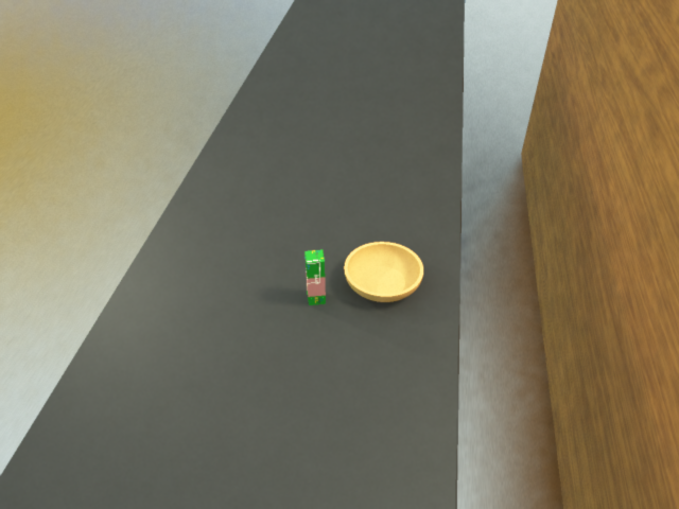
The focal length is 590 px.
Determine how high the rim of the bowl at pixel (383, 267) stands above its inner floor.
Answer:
Approx. 2.8 centimeters.
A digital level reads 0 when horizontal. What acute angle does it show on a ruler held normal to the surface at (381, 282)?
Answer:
Approx. 90 deg.
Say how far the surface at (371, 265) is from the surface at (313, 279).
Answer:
Approx. 12.5 centimeters.
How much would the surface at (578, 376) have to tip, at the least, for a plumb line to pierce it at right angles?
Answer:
Approx. 90 deg.
